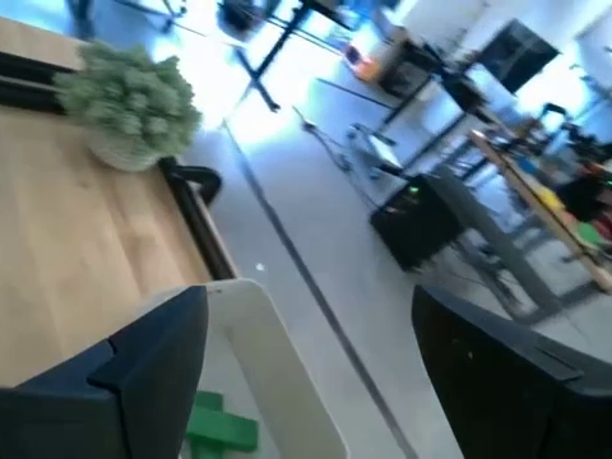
less depth (the spot at pixel x=580, y=356 vs the spot at pixel x=212, y=138):
the spot at pixel x=580, y=356
distance from camera to the spot at pixel x=342, y=263:
242cm
Euclidean distance the spot at pixel x=212, y=138 to the spot at pixel x=610, y=225:
259cm
viewer distance to the spot at pixel x=400, y=256:
292cm
